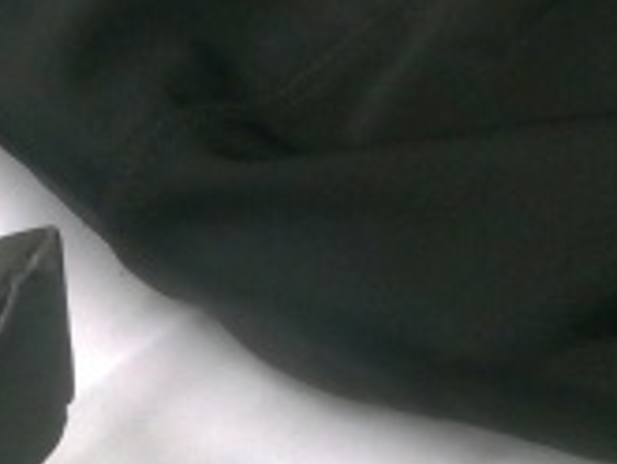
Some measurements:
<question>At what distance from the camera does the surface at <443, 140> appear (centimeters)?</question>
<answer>13.8 centimetres</answer>
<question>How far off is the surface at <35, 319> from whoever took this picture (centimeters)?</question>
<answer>8.2 centimetres</answer>
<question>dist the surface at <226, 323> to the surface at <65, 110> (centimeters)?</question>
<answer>4.7 centimetres</answer>
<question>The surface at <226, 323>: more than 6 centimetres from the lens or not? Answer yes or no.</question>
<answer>yes</answer>
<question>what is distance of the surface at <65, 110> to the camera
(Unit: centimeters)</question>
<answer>13.1 centimetres</answer>
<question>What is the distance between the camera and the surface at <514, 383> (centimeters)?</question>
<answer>10.7 centimetres</answer>
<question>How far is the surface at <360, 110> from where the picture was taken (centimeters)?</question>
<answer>14.3 centimetres</answer>
